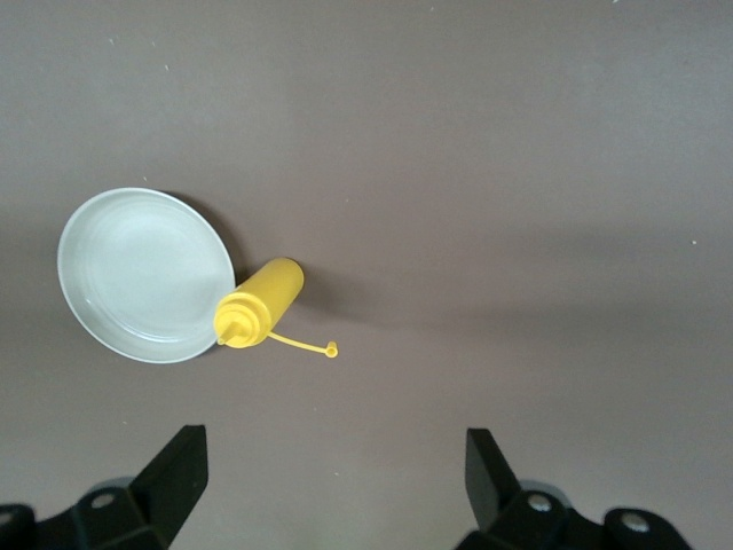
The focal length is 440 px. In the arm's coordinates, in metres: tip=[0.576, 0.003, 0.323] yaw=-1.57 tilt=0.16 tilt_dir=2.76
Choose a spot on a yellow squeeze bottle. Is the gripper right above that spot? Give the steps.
Yellow squeeze bottle: pixel (247, 315)
Spot straight below the gripper: (374, 253)
Offset right in the image: about -0.092 m
Offset up in the image: about -0.017 m
Image right, in the arm's axes = (cos(yaw), sin(yaw)) = (cos(-1.57), sin(-1.57)) = (0.001, -1.000)
Image up, in the arm's axes = (-sin(yaw), cos(yaw)) = (1.000, 0.001)
Move = offset right * image right + offset up * image up = -0.092 * (0.001, -1.000) + (-0.017) * (1.000, 0.001) = (-0.017, 0.092) m
New position = tip + move = (0.576, 0.003) + (-0.017, 0.092) = (0.559, 0.095) m
Length of the move = sqrt((-0.017)^2 + 0.092^2) = 0.094 m
Lined up (within 0.02 m)? 0.094 >= 0.02, so no
